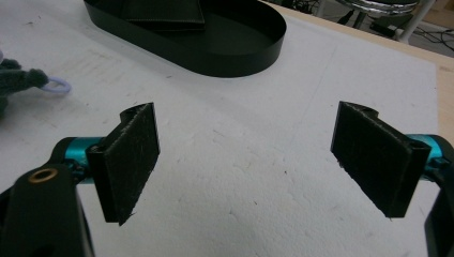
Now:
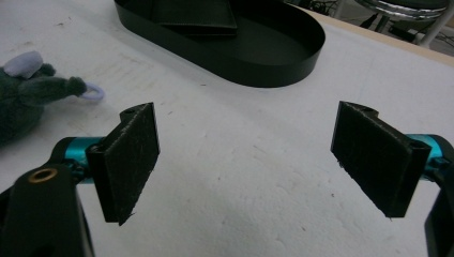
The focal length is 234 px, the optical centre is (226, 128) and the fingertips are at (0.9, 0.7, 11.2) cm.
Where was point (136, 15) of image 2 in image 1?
[106, 13]
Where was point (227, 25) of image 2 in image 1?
[195, 20]
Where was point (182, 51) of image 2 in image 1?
[150, 46]
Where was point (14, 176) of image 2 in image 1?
out of view
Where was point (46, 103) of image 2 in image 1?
[6, 94]
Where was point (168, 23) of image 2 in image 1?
[137, 19]
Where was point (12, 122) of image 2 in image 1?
out of view
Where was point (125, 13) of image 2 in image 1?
[96, 11]
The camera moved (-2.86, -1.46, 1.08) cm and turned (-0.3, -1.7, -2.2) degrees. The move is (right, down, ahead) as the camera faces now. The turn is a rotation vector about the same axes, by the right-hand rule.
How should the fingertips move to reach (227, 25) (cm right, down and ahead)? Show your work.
In image 1: (195, 20)
Lens distortion: small
Corrected for the turn = (195, 20) rotated by (0.3, 1.7, 2.2) degrees = (206, 18)
Parallax in x = 206 - 227 = -21 px
Pixels from centre = 206 - 226 = -20 px
Depth = (focal length × move right - pixels from centre × move ahead) / parallax = (234 × (-2.86) - (-20) × 1.08) / (-21) = (-669.24 - (-21.6)) / (-21) = -647.64 / (-21) = 30.8 cm
Right of the camera = (x - centre x) × depth / focal length = (227 - 226) × 30.8 / 234 = 0.1 cm
Down from the camera = (y - centre y) × depth / focal length = (25 - 128) × 30.8 / 234 = -13.6 cm
Offset = (right, down, depth) - fingertips = (0.1, -13.6, 30.8) - (0.9, 0.7, 11.2) = (-0.8, -14.3, 19.6) cm
If I closed now, would that point be between the fingertips? no
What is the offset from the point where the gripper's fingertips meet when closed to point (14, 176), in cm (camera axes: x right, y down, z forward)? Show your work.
In image 1: out of view, so can't triangulate
Depth ≈ 16.9 cm
Right of the camera ≈ -15.5 cm
Down from the camera ≈ 3.5 cm
Offset = (right, down, depth) - fingertips = (-15.5, 3.5, 16.9) - (0.9, 0.7, 11.2) = (-16.4, 2.8, 5.7) cm
If I closed now, would that point be between the fingertips? no
